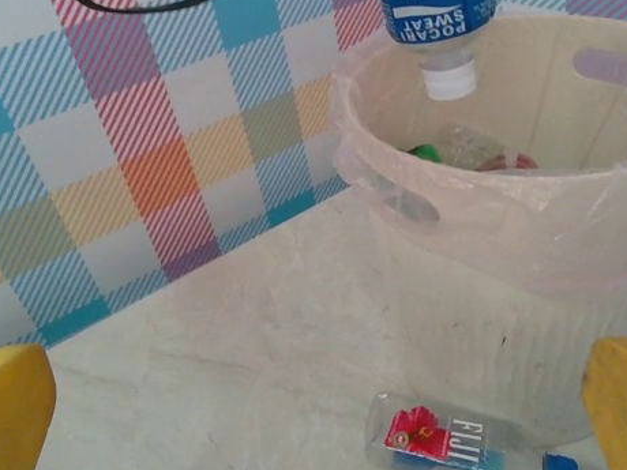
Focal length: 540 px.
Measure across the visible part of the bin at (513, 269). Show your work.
Actual span ≈ 36.8 cm
Edge pixels: (541, 17), (541, 444)
Span in pixels = 444 - 17 = 427 px
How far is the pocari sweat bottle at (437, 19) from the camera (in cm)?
28.7
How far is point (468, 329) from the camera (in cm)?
38.4
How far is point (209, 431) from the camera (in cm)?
51.8
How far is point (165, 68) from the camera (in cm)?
65.3
